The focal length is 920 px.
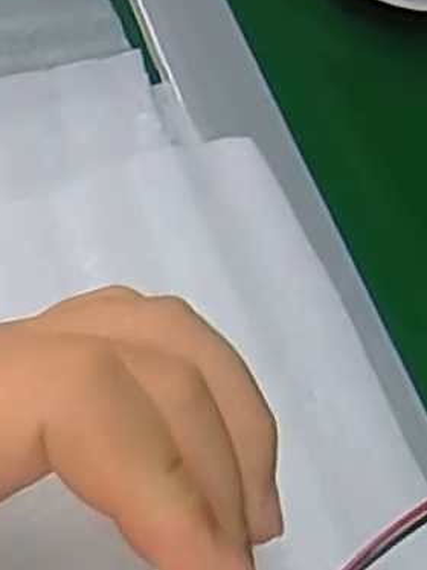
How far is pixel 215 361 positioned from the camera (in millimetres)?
171

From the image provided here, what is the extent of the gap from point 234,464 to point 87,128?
206 mm

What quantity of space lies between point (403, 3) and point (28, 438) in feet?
1.032

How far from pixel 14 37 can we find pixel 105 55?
0.131 ft

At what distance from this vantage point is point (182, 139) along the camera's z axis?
0.350 meters

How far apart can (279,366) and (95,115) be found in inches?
4.80

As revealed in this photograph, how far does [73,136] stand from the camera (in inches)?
13.32

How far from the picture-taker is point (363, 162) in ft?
2.473

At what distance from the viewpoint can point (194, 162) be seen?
34.4 cm

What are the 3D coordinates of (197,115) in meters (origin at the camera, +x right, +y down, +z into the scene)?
(-0.006, -0.068, 0.362)

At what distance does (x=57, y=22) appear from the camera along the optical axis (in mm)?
379

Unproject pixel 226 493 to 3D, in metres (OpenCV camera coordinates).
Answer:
(0.002, 0.035, 0.156)

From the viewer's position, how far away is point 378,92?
72.1 cm

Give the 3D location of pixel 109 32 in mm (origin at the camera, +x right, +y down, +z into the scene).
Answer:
(-44, -106, 379)

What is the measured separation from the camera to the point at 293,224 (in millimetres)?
336

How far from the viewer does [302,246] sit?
33.1cm
